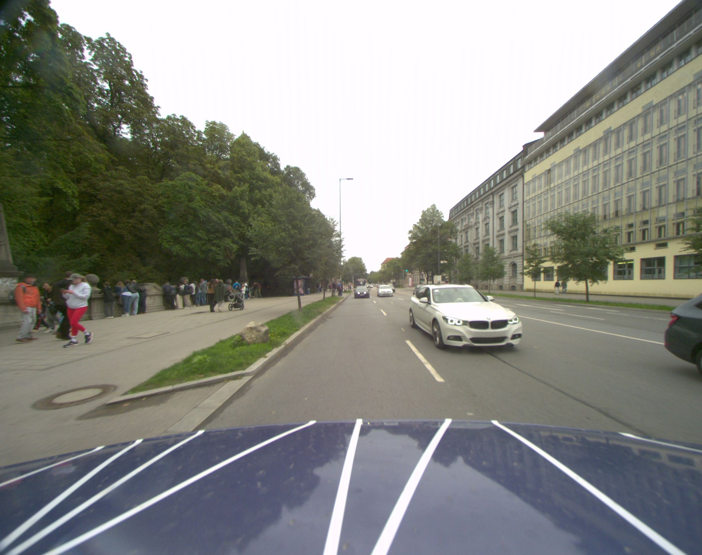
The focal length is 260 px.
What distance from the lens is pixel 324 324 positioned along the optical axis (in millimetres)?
11391

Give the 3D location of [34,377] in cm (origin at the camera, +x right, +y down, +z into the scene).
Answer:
(-555, 177, 477)

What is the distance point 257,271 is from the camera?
35.9 metres

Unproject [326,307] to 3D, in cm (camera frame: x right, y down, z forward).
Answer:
(-155, 200, 1739)

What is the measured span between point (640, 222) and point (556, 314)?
21.4 m

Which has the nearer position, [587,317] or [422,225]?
[587,317]

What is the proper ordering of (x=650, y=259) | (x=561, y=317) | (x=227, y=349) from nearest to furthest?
(x=227, y=349)
(x=561, y=317)
(x=650, y=259)

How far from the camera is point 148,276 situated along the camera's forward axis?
21.4 meters

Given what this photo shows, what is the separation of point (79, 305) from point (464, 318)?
9208 mm

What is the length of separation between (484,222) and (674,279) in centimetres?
3516

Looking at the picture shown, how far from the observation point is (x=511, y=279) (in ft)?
145

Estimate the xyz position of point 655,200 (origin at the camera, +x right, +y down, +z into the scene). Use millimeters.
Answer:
(26315, -6625, 22091)

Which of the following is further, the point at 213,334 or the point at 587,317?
the point at 587,317

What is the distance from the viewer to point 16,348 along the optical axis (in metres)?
6.81

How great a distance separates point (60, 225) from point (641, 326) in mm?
37803

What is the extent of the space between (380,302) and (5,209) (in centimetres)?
1953

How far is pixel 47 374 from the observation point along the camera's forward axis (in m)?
4.89

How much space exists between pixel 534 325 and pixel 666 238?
2322 centimetres

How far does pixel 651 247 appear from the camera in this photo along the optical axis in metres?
22.2

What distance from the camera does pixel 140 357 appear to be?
6061 mm

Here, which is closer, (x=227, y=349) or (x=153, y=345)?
(x=227, y=349)

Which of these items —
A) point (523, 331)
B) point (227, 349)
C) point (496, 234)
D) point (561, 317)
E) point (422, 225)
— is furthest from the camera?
point (422, 225)

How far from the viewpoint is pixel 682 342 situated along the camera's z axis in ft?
12.2
